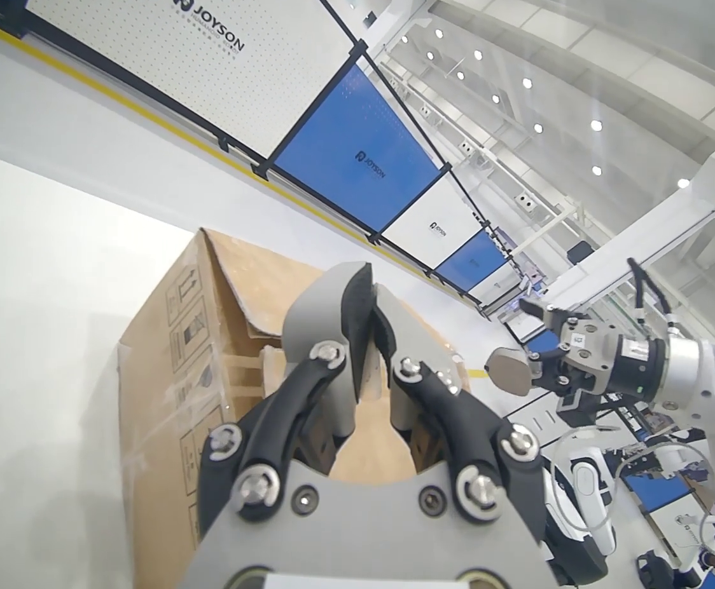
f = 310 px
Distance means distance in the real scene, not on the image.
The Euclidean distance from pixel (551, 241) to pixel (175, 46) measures 7.5 meters.
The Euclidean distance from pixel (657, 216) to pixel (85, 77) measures 8.3 meters.
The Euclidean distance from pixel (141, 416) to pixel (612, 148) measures 8.6 meters.
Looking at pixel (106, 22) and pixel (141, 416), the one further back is pixel (106, 22).
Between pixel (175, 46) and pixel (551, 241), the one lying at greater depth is pixel (551, 241).
